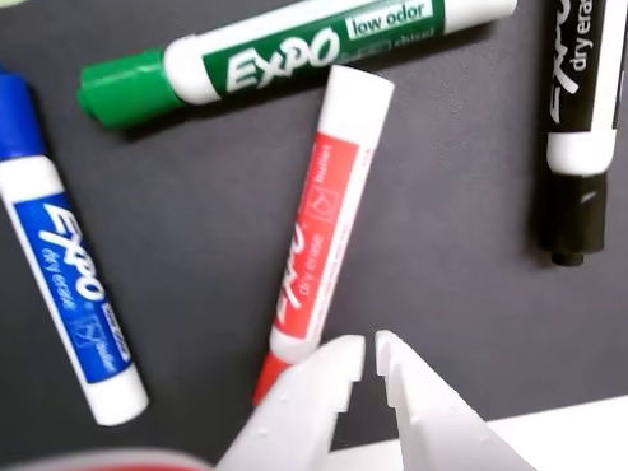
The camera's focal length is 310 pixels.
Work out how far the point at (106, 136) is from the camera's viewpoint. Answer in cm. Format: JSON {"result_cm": 12.0}
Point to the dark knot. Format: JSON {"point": null}
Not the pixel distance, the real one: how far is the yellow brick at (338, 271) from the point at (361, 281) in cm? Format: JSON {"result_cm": null}
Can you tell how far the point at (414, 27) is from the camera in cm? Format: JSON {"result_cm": 9.6}
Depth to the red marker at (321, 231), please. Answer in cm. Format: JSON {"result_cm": 10.7}
